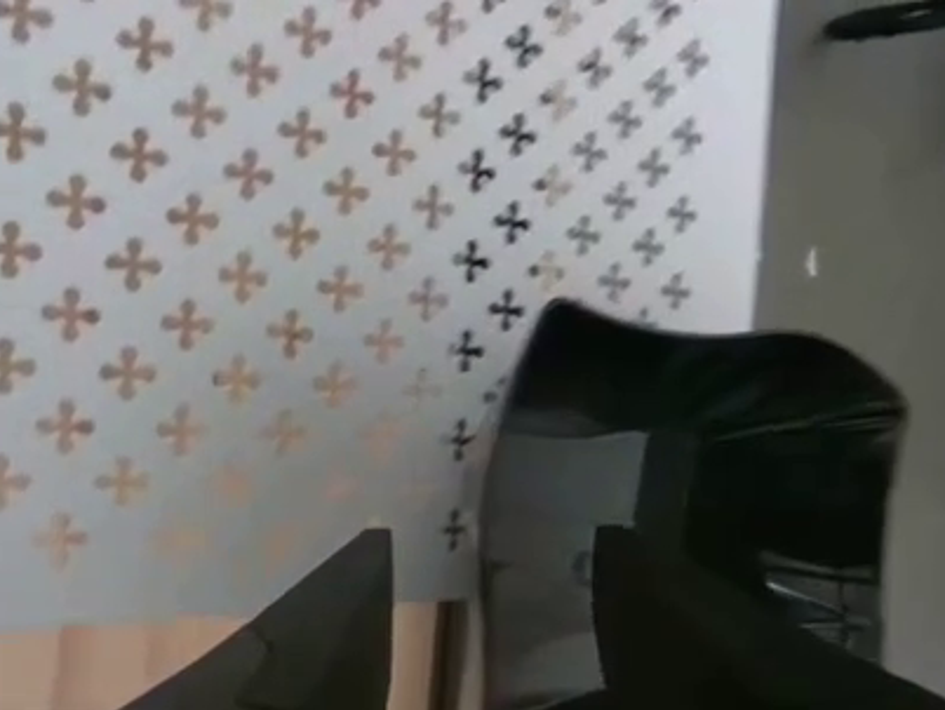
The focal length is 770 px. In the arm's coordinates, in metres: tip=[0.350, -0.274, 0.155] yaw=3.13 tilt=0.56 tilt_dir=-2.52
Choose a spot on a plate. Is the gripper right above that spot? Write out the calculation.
Plate: at (694, 508)
Spot straight below the gripper: (407, 525)
Error right in the picture ≈ 0.048 m
Error up in the picture ≈ 0.003 m
Picture right, in the arm's axes = (cos(yaw), sin(yaw)) = (cos(3.13), sin(3.13)) = (-1.000, 0.012)
Picture up, in the arm's axes = (-sin(yaw), cos(yaw)) = (-0.012, -1.000)
Move = error right × picture right + error up × picture up = 0.048 × (-1.000, 0.012) + 0.003 × (-0.012, -1.000) = (-0.048, -0.002) m
New position = tip + move = (0.350, -0.274) + (-0.048, -0.002) = (0.302, -0.276) m
Length of the move = √((-0.048)² + (-0.002)²) = 0.048 m
Lined up (within 0.02 m)? 0.048 ≥ 0.02, so no
